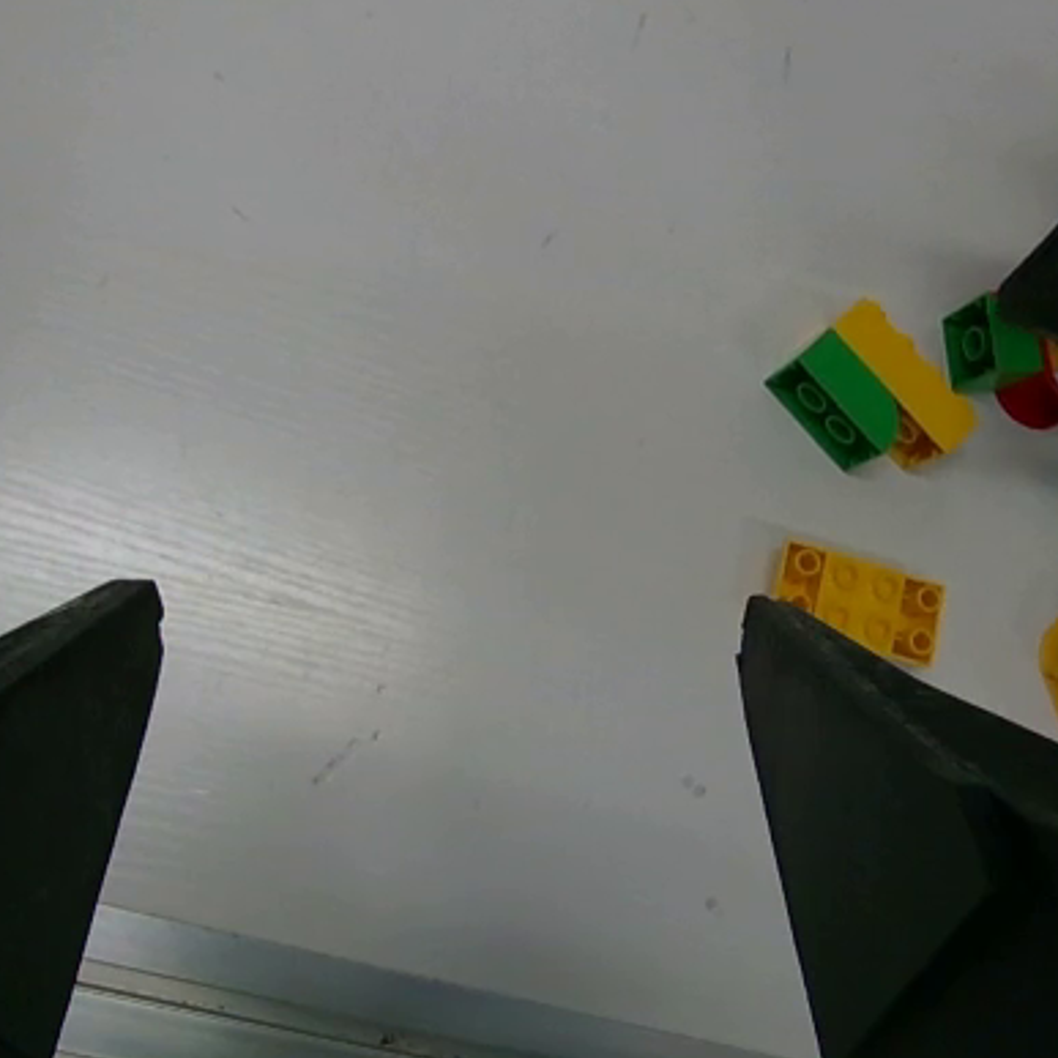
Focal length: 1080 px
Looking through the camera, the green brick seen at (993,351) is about sixteen inches away.
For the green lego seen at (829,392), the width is two inches.
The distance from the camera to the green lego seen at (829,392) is fifteen inches.
